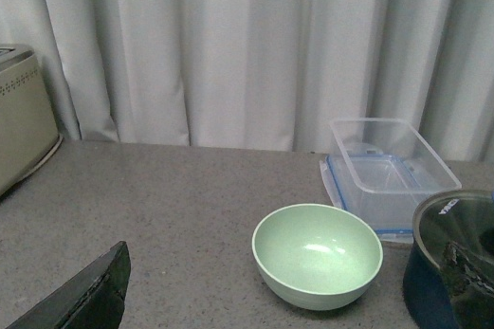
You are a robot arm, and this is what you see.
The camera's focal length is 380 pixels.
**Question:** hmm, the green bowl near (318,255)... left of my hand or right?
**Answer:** right

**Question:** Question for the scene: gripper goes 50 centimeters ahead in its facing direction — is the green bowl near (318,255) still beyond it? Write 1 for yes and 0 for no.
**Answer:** 0

